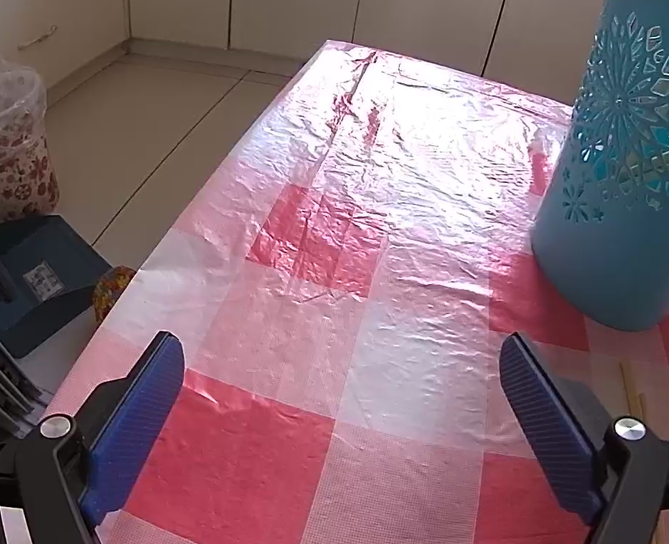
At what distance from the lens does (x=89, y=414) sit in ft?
0.257

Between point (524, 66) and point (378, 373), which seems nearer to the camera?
point (378, 373)

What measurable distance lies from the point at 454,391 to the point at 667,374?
126 mm

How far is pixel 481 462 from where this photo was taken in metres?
0.142

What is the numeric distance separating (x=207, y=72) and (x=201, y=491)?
1315 mm

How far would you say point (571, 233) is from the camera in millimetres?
186

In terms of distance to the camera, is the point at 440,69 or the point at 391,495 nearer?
the point at 391,495

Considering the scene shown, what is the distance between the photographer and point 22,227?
68.2 centimetres

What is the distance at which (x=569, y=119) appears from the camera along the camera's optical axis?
341 mm

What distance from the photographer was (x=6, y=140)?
1.840ft

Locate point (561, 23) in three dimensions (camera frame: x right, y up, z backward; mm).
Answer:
(598, 628, -894)

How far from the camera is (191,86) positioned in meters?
1.141

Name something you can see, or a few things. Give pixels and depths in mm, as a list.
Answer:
- red-and-white checked table [314,297]: 181 mm
- patterned bin [1,154]: 570 mm

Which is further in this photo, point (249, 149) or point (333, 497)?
point (249, 149)

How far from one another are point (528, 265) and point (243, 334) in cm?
14.6

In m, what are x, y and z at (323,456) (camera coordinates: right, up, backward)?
(-0.004, -0.062, -0.137)

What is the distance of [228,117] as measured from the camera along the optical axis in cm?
105.7

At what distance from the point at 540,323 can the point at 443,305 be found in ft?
0.163
